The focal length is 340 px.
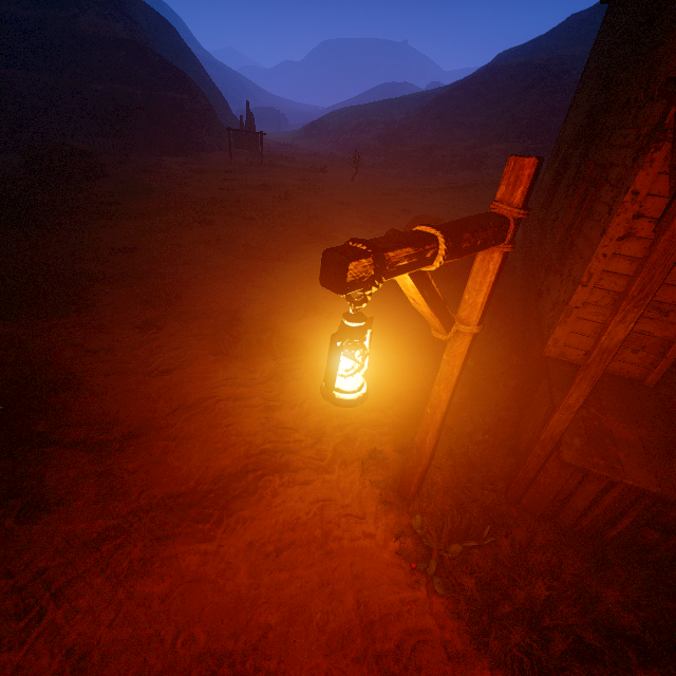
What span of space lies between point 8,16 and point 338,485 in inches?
1451

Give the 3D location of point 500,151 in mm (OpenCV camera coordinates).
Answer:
(12719, -14625, 26516)

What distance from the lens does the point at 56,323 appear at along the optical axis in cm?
593

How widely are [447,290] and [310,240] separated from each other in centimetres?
525

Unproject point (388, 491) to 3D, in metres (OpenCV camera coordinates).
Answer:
(0.57, 1.74, 3.82)

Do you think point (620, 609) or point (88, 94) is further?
point (88, 94)

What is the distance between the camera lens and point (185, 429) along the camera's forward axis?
429 cm

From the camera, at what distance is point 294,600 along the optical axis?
114 inches

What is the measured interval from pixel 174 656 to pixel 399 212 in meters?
16.8

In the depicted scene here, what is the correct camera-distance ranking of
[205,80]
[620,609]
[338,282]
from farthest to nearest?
1. [205,80]
2. [620,609]
3. [338,282]

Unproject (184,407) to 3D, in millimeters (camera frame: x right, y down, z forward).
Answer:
(-2092, 942, 4602)

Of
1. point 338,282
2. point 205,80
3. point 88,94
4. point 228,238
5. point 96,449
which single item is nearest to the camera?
point 338,282

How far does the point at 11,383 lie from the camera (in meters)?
4.64

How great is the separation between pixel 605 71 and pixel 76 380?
1119cm

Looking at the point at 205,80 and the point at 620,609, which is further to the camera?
the point at 205,80

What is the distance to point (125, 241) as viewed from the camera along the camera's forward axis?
31.6 feet

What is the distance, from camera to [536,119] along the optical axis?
27562 mm

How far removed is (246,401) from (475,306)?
346 centimetres

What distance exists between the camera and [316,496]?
370 cm

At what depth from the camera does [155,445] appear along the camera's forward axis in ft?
13.2

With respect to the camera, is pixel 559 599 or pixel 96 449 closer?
pixel 559 599

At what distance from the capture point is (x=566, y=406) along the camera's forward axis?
121 inches

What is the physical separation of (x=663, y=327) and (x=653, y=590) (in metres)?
2.81
